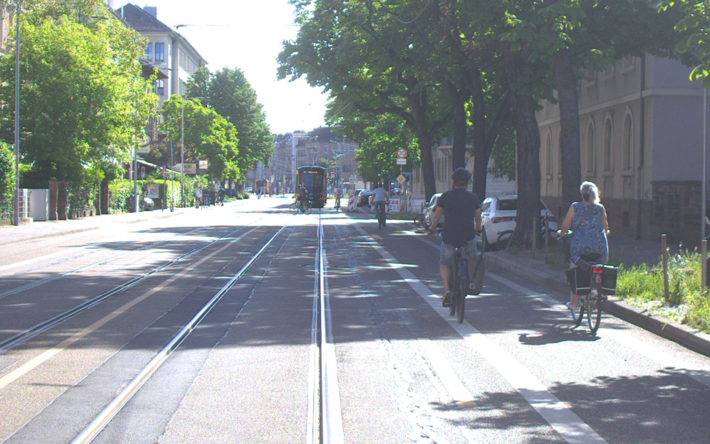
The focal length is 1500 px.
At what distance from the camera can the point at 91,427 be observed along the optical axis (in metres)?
9.78

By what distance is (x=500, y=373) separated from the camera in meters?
12.8

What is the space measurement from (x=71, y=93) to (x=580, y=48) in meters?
35.4

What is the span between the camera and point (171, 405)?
10612 mm

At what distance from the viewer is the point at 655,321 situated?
18084 millimetres

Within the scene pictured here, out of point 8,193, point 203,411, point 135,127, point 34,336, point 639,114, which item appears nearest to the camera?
point 203,411

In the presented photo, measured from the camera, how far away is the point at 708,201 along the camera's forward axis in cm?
3707

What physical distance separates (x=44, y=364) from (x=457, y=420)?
4.35 metres

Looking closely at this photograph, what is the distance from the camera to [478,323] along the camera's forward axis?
1760cm

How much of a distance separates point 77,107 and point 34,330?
5066 cm

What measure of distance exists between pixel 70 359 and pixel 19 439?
422 cm

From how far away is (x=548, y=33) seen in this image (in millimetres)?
32922

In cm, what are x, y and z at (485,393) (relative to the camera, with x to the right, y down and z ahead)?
(99, 130, 1141)

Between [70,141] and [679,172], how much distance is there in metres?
32.4

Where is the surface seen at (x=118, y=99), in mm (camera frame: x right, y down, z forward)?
(-10708, -5512, 67755)

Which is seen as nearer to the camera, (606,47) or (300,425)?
(300,425)

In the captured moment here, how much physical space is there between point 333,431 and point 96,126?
57.1 m

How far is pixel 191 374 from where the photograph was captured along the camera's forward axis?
485 inches

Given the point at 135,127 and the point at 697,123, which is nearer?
the point at 697,123

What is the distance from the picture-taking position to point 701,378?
1301 centimetres

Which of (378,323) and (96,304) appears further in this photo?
(96,304)

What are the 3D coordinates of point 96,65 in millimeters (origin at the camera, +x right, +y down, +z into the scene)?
(-11362, -6865, 65867)

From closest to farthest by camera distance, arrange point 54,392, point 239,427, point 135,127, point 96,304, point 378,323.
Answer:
point 239,427 → point 54,392 → point 378,323 → point 96,304 → point 135,127
